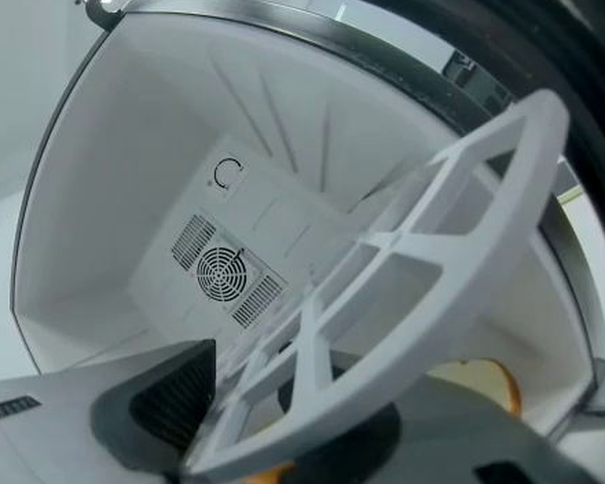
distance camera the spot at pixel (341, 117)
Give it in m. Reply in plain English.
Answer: Looking through the camera, the spot at pixel (341, 117) is about 0.090 m away.
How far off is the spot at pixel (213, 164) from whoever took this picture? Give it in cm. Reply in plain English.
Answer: The spot at pixel (213, 164) is at a depth of 27.9 cm.
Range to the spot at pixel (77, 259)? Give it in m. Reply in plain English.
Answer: The range from the camera to the spot at pixel (77, 259) is 0.170 m.
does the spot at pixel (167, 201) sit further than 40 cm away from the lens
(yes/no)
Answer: No
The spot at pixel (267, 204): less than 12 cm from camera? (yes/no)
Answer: No
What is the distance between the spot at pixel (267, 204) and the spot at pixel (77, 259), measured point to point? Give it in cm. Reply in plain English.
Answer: The spot at pixel (77, 259) lies at a distance from the spot at pixel (267, 204) of about 27.2 cm.
